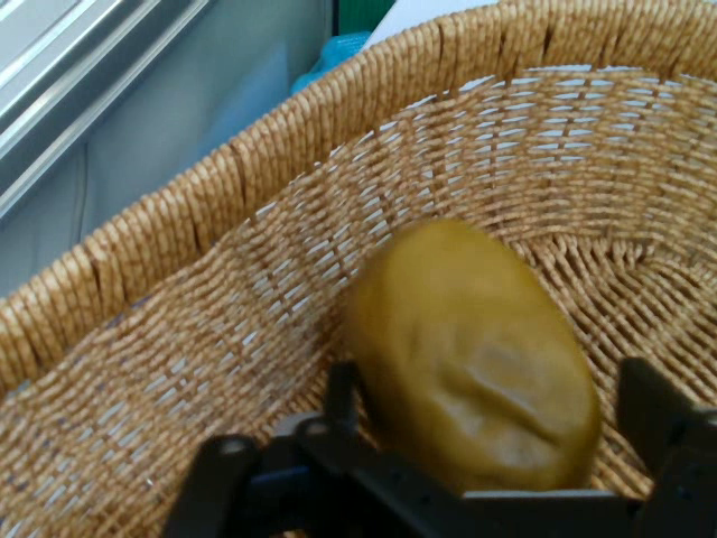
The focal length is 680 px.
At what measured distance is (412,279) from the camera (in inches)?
6.58

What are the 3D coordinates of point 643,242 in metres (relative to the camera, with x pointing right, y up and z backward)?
(0.102, 0.009, -0.245)

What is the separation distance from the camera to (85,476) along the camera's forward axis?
18.6 cm

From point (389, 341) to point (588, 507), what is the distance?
0.218ft

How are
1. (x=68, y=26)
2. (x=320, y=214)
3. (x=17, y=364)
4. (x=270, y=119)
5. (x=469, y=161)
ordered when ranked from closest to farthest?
(x=17, y=364) < (x=270, y=119) < (x=320, y=214) < (x=469, y=161) < (x=68, y=26)

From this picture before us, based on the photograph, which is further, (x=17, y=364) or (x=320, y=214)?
(x=320, y=214)

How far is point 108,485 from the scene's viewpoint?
0.624ft

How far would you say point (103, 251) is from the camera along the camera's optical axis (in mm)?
158

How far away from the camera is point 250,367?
210mm

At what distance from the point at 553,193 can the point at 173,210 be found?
14.0cm

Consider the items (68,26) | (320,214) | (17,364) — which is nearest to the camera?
(17,364)

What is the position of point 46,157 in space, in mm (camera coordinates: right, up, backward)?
(-161, 57, -352)

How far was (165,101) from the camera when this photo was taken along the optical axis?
52.6 cm

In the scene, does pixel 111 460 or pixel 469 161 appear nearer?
pixel 111 460

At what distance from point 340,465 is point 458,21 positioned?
5.28 inches

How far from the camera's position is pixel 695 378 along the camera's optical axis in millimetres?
223

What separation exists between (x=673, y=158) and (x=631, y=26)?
0.053m

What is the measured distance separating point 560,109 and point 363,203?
0.241ft

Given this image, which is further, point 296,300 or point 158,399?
point 296,300

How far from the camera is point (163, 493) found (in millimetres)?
198

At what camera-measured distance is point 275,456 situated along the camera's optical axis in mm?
127

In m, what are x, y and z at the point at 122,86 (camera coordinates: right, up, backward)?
(-0.136, 0.104, -0.392)

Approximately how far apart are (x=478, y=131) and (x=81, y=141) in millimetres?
246
